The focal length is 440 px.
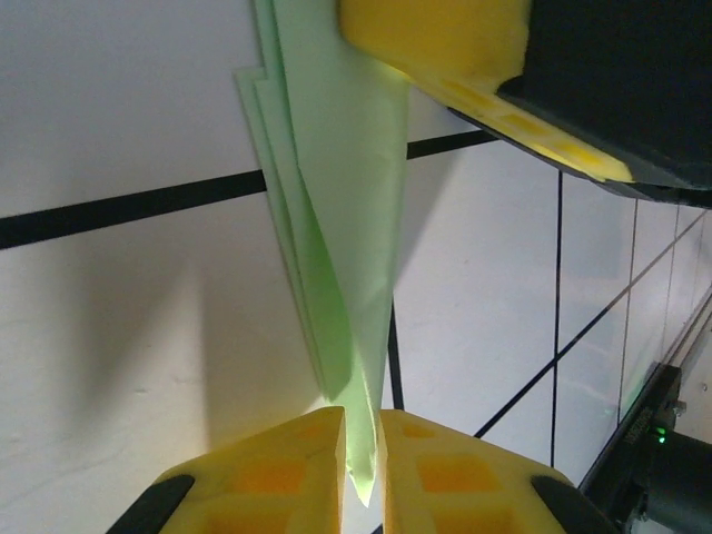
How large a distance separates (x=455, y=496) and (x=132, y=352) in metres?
0.053

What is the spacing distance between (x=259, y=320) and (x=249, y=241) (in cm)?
1.6

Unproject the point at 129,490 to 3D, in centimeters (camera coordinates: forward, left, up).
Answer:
(7.3, 3.8, -3.7)

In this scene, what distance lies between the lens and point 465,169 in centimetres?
12.4

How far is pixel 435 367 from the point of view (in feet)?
0.425

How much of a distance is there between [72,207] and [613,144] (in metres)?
0.079

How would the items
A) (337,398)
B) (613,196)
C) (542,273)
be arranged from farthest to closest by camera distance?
1. (613,196)
2. (542,273)
3. (337,398)

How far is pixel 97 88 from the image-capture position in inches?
2.40

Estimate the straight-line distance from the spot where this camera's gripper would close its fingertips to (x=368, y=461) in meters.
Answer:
0.018

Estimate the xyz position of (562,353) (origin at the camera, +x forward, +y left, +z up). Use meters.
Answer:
(0.198, -0.094, -0.038)

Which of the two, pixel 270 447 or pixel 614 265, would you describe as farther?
pixel 614 265

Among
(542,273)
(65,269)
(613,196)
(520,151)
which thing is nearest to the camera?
(65,269)

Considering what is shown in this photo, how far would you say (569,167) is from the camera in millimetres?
98

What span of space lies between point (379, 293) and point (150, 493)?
0.061 m

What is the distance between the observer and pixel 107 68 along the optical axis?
0.061 m

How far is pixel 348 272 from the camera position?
9.6 centimetres

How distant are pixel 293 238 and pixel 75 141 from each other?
0.040 metres

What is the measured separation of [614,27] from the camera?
6.1 centimetres

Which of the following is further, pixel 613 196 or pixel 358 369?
pixel 613 196

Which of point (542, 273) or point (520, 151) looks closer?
point (520, 151)

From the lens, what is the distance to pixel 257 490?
69 millimetres

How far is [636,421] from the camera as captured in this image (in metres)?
0.309

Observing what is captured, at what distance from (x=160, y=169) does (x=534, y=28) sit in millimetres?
59

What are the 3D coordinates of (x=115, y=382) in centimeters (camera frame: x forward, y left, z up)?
(6.9, 3.8, -1.8)

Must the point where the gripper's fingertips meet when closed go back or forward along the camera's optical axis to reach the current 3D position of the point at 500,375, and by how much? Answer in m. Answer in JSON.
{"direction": "forward", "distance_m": 0.065}

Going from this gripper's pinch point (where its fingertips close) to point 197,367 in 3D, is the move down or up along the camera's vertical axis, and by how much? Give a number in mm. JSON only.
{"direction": "up", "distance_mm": 17}

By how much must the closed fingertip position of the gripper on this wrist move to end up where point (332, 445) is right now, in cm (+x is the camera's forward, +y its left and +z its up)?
(-2.0, 0.5, 0.5)
